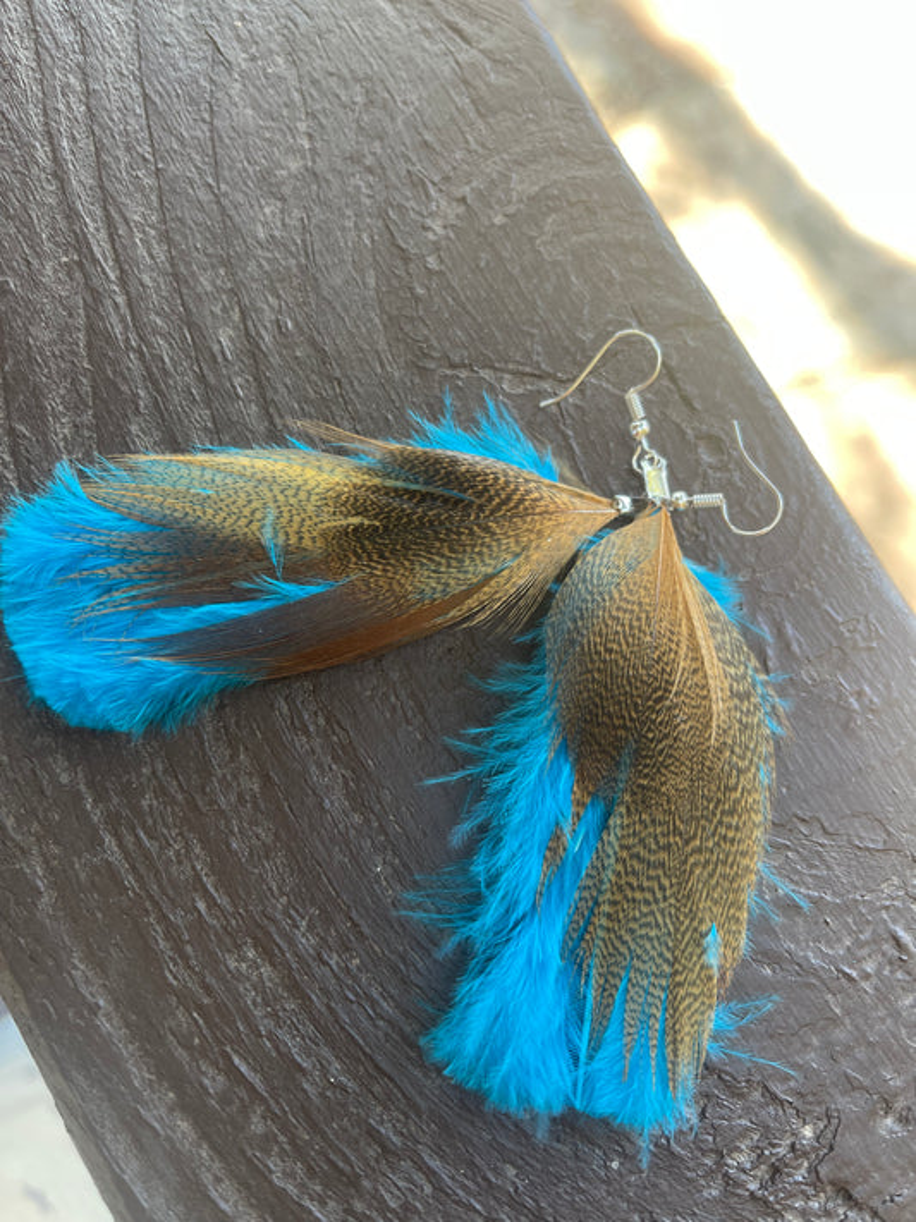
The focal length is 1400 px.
Prompt: How wide does the hand have to open to take the brown barred feather at pixel (660, 788)?
Response: Roughly 2.6 centimetres.

Prompt: How wide must the gripper open to fit around the feather earring at pixel (612, 834)?
Response: Roughly 3.7 centimetres.

Prompt: Bigger object, the feather earring at pixel (612, 834) or the brown barred feather at pixel (660, 788)? answer pls
Response: The feather earring.

Prompt: Depth to the brown barred feather at pixel (660, 788), please.
Response: Roughly 18.1 centimetres.

